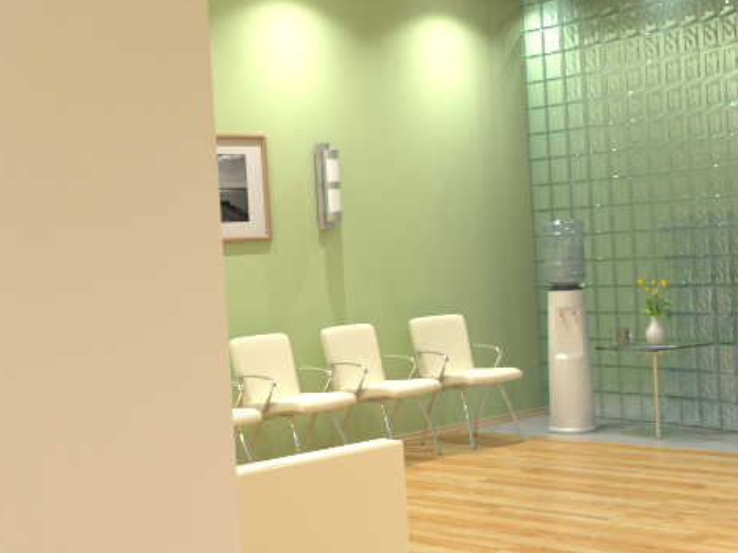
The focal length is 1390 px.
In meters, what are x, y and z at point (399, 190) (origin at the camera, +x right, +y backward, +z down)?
(0.22, -9.96, -0.61)

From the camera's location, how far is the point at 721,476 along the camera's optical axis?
25.7 ft

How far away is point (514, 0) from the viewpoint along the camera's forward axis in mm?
10866

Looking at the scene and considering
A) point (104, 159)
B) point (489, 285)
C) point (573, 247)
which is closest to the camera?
point (104, 159)

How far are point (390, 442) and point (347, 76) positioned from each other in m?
5.26

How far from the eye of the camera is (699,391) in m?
9.73

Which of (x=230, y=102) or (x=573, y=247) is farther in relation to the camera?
(x=573, y=247)

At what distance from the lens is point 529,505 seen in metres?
7.33

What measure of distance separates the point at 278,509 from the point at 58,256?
136 cm

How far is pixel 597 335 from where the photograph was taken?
414 inches

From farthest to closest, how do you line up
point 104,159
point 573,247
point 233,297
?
1. point 573,247
2. point 233,297
3. point 104,159

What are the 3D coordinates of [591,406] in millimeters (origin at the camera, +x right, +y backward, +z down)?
(1578, -9880, 920)

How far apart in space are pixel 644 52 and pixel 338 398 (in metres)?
3.50

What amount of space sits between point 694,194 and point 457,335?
193 cm

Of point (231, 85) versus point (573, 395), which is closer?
point (231, 85)

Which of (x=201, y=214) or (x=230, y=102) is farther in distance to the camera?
(x=230, y=102)

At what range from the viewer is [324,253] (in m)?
9.46

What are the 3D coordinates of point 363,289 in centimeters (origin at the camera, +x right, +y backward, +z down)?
(-4, -970, 9)

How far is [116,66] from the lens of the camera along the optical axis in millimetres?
3539

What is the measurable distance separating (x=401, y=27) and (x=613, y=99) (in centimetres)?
166

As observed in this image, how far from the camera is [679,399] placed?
32.5ft

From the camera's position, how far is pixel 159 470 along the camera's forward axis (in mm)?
3597

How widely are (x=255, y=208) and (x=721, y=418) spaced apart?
11.5 feet
